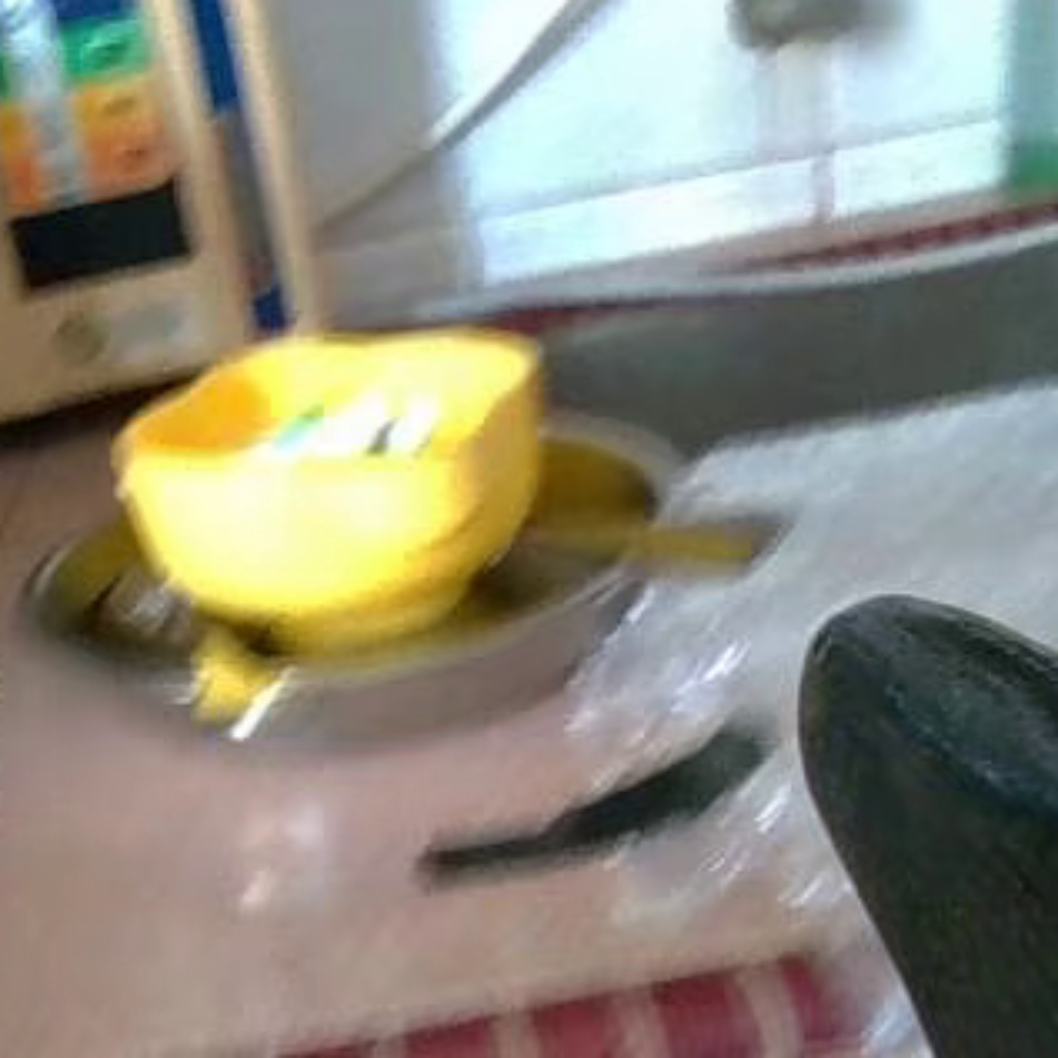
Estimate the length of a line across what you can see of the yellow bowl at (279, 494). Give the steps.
Physical size ≈ 10.4 cm
Edges: (125, 502), (536, 483)
Size in the image = √((536 - 125)² + (502 - 483)²) = 411 px
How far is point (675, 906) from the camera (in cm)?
23.6
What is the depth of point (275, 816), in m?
0.291
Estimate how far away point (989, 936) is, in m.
0.081
